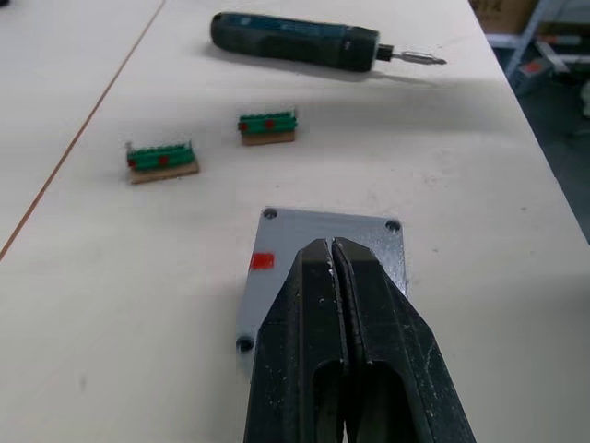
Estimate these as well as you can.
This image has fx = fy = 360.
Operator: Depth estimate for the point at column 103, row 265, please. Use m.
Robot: 0.225 metres
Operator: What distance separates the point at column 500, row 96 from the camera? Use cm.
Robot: 35.3 centimetres
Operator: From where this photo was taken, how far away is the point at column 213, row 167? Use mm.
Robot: 280 millimetres
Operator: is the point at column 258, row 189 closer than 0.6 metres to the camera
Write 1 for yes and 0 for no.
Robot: 1
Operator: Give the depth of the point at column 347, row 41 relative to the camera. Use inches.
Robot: 13.3 inches
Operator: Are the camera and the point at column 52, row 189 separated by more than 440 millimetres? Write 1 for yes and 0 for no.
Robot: 0
